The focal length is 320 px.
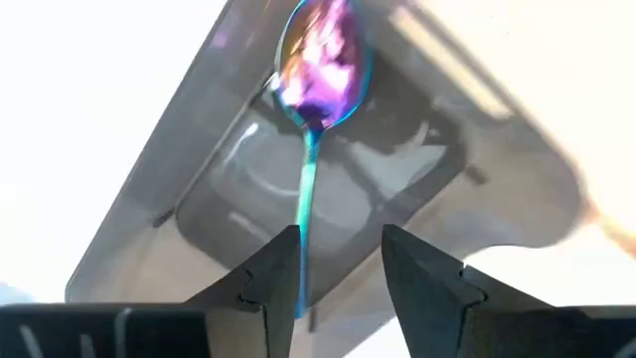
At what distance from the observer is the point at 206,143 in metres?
0.194

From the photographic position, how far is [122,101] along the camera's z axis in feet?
0.631

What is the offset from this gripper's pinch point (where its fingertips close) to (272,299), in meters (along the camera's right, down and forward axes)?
(-0.019, 0.004, -0.048)

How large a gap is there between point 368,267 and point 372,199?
46 millimetres

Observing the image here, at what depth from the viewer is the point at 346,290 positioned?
0.214 metres

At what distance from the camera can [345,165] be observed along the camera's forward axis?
191 mm

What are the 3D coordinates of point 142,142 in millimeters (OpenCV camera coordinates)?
(-108, -24, 200)

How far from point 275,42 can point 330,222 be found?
0.360 ft

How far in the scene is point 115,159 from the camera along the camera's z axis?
0.206m

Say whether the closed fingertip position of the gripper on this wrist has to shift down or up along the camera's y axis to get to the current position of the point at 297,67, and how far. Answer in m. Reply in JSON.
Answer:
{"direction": "up", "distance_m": 0.067}

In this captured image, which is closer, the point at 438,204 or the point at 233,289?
the point at 233,289

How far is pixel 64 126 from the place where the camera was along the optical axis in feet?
0.668

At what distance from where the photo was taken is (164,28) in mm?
174

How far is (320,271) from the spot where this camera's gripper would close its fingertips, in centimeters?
11.7

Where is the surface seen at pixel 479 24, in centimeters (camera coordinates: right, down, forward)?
(8.1, -7.8, 15.8)

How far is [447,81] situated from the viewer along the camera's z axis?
0.169 metres

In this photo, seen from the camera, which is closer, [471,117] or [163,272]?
[471,117]

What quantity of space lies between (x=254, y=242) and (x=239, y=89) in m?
0.100

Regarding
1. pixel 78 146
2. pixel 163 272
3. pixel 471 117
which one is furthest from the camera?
pixel 163 272

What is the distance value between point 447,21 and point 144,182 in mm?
201

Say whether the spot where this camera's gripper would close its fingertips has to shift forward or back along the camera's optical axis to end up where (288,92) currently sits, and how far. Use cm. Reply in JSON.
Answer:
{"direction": "forward", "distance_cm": 3.3}

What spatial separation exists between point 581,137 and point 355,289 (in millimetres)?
156

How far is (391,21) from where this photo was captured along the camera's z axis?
16.2cm

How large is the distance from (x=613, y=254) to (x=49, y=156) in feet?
1.190

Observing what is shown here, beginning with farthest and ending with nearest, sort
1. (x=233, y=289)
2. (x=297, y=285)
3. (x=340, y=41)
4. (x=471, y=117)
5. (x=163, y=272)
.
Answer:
(x=163, y=272)
(x=471, y=117)
(x=340, y=41)
(x=297, y=285)
(x=233, y=289)

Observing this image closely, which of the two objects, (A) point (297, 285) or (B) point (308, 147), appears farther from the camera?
(B) point (308, 147)

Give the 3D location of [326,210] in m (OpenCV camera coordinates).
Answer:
(0.007, 0.018, 0.203)
